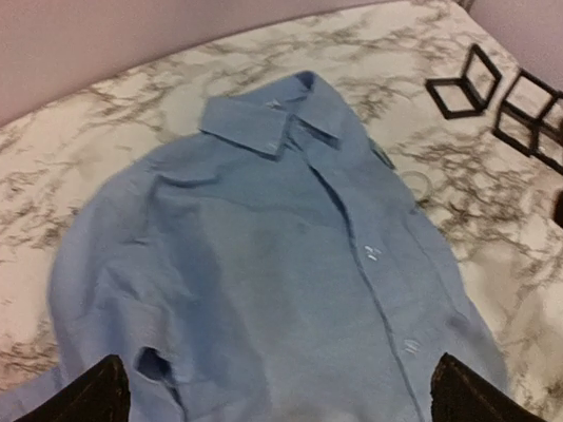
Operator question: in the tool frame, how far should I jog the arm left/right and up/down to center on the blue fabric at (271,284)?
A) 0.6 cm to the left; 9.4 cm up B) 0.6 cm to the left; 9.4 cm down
B)

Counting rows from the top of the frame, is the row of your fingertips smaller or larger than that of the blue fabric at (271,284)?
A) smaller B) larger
B)

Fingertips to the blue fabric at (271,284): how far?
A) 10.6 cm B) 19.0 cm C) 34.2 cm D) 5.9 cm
B)

